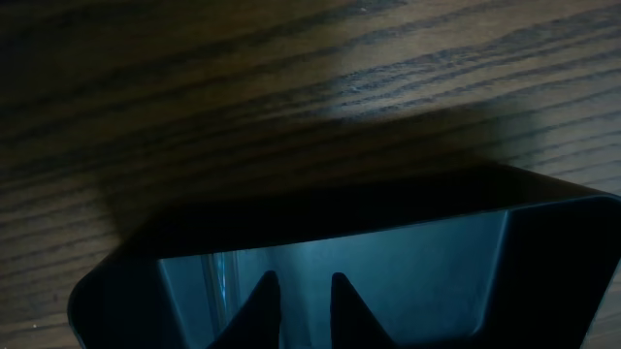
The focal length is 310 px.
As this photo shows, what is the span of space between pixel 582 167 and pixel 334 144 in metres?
0.126

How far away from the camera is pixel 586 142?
14.6 centimetres

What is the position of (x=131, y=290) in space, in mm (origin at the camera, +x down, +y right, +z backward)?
(43, -65, -117)

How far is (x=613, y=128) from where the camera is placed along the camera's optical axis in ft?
0.476

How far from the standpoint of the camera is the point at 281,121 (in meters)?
0.119

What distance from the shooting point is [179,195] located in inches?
4.94

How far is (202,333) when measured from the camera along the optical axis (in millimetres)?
152

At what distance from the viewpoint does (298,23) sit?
0.351ft

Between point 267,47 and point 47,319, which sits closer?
point 267,47

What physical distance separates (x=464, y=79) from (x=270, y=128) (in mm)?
79

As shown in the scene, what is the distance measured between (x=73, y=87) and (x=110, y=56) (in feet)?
0.056

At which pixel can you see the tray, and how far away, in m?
(543,253), 0.137 m

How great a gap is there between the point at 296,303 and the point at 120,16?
5.34 inches

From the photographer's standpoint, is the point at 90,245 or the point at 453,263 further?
the point at 453,263

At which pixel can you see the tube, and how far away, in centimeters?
[218, 282], 14.1 centimeters

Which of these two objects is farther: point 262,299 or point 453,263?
point 453,263

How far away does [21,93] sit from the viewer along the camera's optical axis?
4.08 inches

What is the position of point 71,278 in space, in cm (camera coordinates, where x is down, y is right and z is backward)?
(4.5, -10.1, -13.4)

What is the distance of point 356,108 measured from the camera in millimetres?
122
